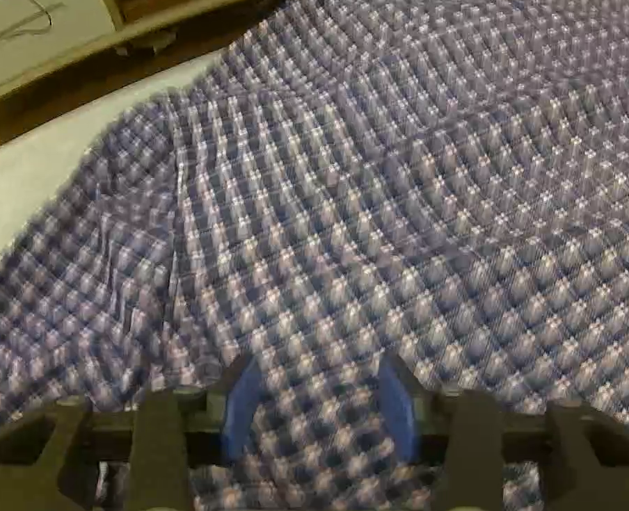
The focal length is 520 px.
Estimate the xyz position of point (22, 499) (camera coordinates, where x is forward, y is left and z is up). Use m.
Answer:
(0.060, 0.042, -0.035)

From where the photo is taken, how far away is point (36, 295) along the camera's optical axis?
263 mm

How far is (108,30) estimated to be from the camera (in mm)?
1191

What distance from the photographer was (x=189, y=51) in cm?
142.9

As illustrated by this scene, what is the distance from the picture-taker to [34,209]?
0.332 metres

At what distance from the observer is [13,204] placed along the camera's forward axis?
0.342 meters

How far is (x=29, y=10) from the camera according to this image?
1.094m

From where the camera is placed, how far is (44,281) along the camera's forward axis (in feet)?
0.881

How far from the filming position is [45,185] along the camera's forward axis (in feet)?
1.145

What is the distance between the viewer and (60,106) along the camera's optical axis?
4.608 ft
